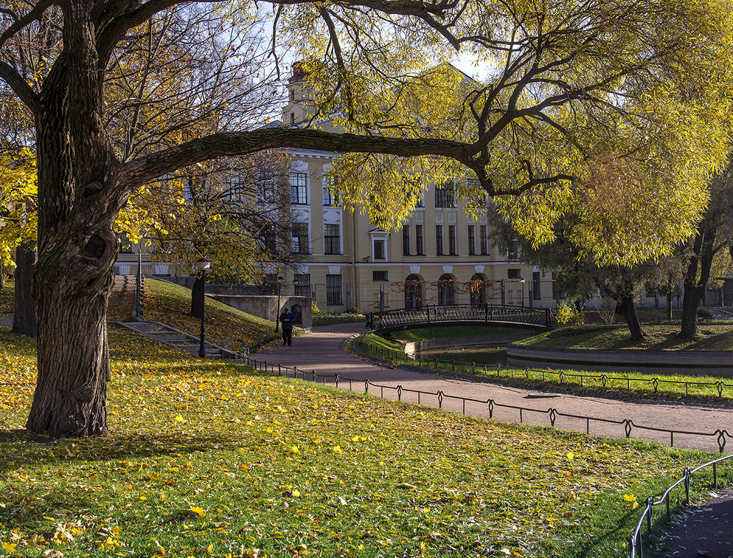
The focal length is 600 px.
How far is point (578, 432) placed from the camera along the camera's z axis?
9922 mm

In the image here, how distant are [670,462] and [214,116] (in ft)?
33.2

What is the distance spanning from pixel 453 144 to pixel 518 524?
5.22m

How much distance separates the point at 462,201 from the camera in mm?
56875

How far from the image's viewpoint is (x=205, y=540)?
4375 millimetres

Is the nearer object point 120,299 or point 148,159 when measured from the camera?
point 148,159

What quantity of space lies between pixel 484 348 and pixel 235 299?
14.7 metres

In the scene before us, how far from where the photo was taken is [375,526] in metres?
5.01

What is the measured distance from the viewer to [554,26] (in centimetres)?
976

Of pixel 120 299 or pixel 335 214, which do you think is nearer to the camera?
pixel 120 299

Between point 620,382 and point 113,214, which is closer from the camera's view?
point 113,214

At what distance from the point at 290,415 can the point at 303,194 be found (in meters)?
41.4

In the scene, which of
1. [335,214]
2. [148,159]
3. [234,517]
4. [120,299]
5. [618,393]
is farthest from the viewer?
[335,214]

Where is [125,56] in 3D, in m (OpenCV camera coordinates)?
(-4.78, -4.40, 11.86)

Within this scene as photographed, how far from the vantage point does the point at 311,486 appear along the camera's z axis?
594 cm

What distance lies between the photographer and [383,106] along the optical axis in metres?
12.4

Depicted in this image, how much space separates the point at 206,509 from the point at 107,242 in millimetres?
3551

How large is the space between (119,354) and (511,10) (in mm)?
12566

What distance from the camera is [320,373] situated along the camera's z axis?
1786 centimetres

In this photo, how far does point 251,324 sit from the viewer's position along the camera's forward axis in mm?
27922

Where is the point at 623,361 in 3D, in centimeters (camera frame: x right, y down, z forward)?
(936, 301, 2178)

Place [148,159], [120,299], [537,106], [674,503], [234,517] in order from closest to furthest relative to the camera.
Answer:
[234,517] → [674,503] → [148,159] → [537,106] → [120,299]

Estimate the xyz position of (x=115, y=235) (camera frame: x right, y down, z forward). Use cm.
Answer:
(-300, -52, 715)
